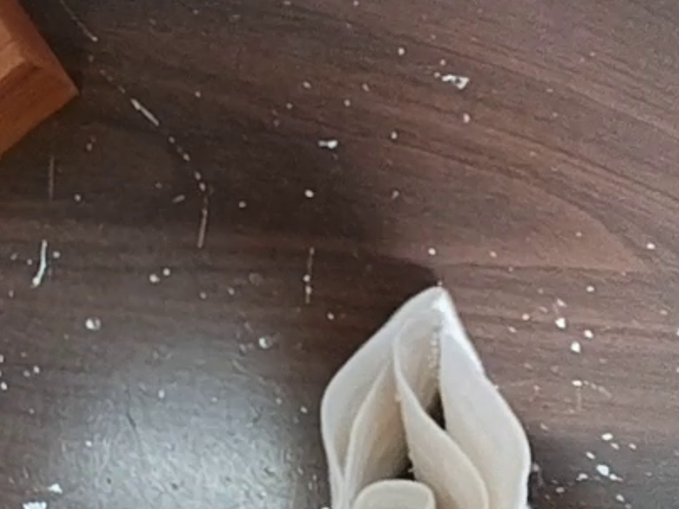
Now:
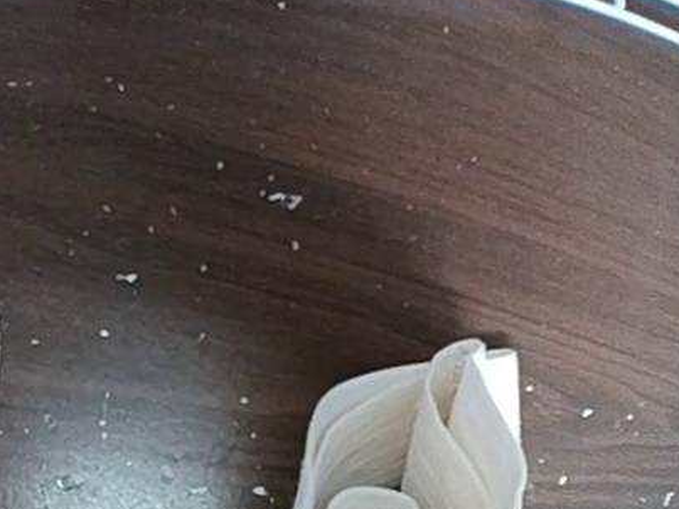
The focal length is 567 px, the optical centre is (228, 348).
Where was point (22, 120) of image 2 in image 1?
[222, 10]
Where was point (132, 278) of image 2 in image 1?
[332, 145]
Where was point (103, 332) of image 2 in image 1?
[308, 193]
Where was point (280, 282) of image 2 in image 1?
[457, 148]
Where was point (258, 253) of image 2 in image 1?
[438, 124]
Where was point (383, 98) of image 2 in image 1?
[521, 3]
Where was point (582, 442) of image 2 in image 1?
out of view
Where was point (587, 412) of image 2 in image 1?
out of view
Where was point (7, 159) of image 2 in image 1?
[209, 43]
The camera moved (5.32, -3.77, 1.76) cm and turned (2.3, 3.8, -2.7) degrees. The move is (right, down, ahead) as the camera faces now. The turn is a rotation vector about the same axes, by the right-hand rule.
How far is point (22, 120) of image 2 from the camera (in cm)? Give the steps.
Same point in image 1: (222, 10)
Lens distortion: too large to triangulate
Depth by eye ≈ 15.2 cm
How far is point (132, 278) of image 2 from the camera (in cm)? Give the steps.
Same point in image 1: (332, 145)
Lens distortion: too large to triangulate
Depth by eye ≈ 16.2 cm
